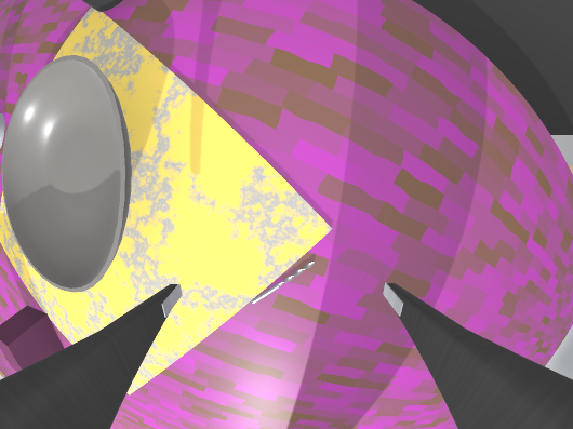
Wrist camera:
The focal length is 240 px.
Input: In this picture, how far from the camera is point (336, 344)?
Output: 15.8 centimetres
Input: Report the depth value at the bowl at pixel (68, 173).
Output: 12.4 centimetres
Input: dist the bowl at pixel (68, 173) to the block at pixel (41, 331)?
Output: 19.8 centimetres
